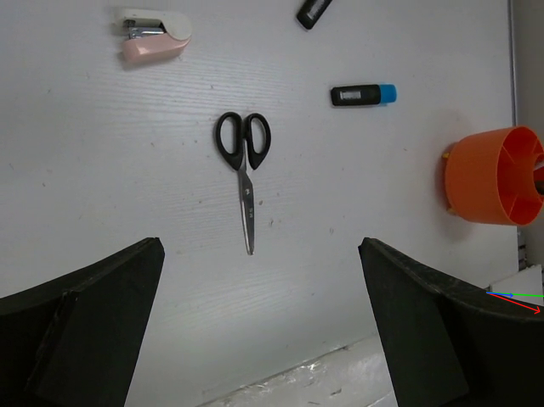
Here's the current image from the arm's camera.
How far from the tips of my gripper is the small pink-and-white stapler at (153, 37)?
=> 249 millimeters
